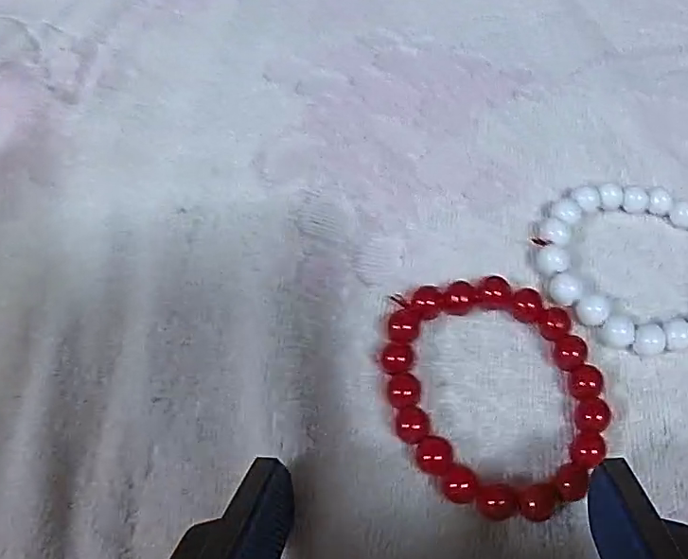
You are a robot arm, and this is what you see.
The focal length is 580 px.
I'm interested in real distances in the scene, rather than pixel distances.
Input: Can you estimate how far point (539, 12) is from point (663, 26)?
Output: 7.0 centimeters
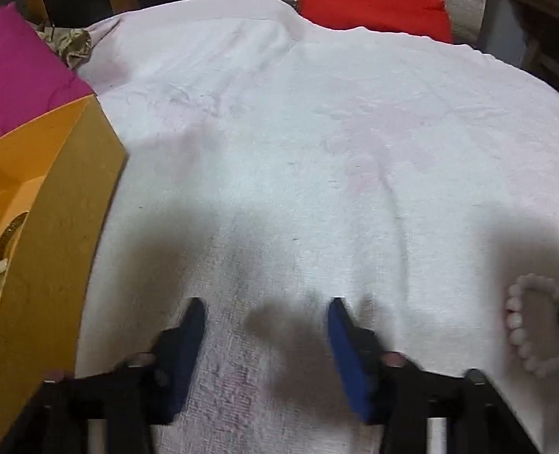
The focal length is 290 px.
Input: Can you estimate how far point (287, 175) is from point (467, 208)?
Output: 12.7 centimeters
